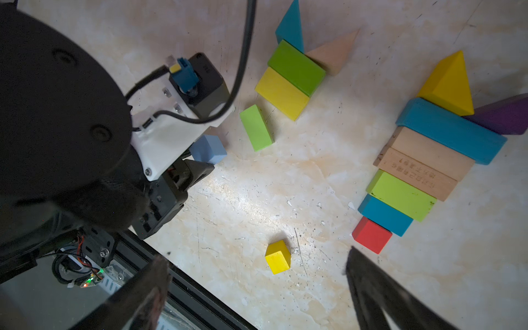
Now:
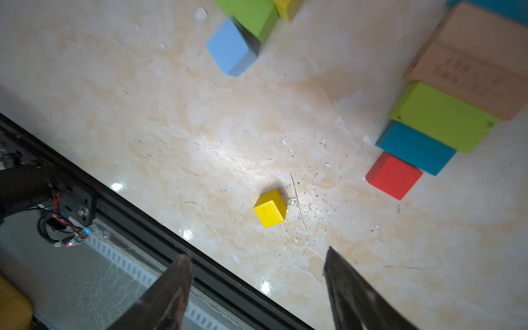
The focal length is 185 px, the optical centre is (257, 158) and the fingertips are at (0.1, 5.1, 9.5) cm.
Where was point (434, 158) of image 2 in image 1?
[399, 224]
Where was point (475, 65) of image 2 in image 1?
[417, 164]
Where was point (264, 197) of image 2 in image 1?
[273, 247]
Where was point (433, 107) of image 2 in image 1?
[394, 189]
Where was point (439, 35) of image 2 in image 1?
[393, 144]
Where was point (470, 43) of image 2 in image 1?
[412, 150]
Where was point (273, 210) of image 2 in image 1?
[281, 259]
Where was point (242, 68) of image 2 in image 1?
[259, 147]
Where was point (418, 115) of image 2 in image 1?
[385, 193]
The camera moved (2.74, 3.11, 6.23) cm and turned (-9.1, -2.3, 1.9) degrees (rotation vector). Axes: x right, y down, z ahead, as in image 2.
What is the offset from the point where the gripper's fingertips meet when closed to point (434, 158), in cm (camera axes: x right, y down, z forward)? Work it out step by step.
In image 1: (399, 224)
Lens distortion: small, but non-square pixels can throw off triangulation
Depth by eye ~ 15.5 cm
Right of the camera = (x - centre x) * depth / focal length = (434 - 257) * 15.5 / 185 = 14.8 cm
Down from the camera = (y - centre y) * depth / focal length = (158 - 158) * 15.5 / 185 = 0.0 cm
Offset = (right, down, depth) - fingertips = (14.8, 0.0, 15.5) - (0.1, 5.1, 9.5) = (14.7, -5.1, 6.0) cm
Between the fingers? no
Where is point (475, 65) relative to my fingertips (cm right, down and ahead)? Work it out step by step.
In image 1: (417, 164)
Lens distortion: small, but non-square pixels can throw off triangulation
Depth by eye ~ 13.4 cm
Right of the camera ~ 15.8 cm
Down from the camera ~ -6.3 cm
Offset = (right, down, depth) - fingertips = (15.8, -6.3, 13.4) - (0.1, 5.1, 9.5) = (15.7, -11.4, 3.9) cm
Between the fingers? no
